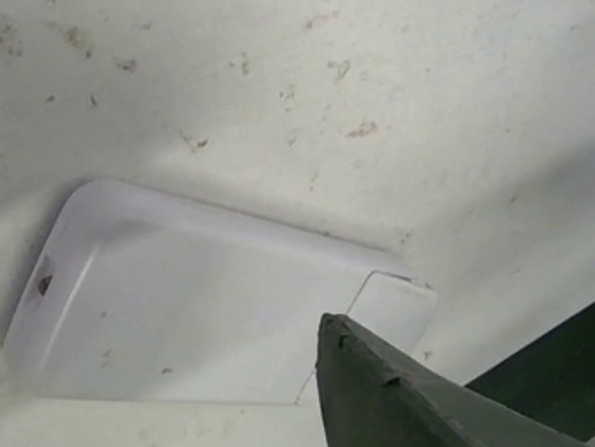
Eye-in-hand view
Give me the range from the camera to the spot at (x=314, y=240). I need it in cm. A rough figure will do.
Answer:
22
The spot at (x=103, y=194) vs the spot at (x=316, y=109), which is nearer the lens?
Answer:
spot at (x=103, y=194)
distance camera the spot at (x=147, y=291)
I need it in cm. A rough figure will do.
Answer:
18
What is the true 3D distance from the spot at (x=572, y=84) to the spot at (x=314, y=240) (cm)? A rough figure will do.
Answer:
13
The spot at (x=572, y=84) closer than the spot at (x=270, y=330)? (Y/N)
Answer:
N
What's the z-distance of the spot at (x=443, y=199) from the camera (cm)? A rough figure will do.
Answer:
27
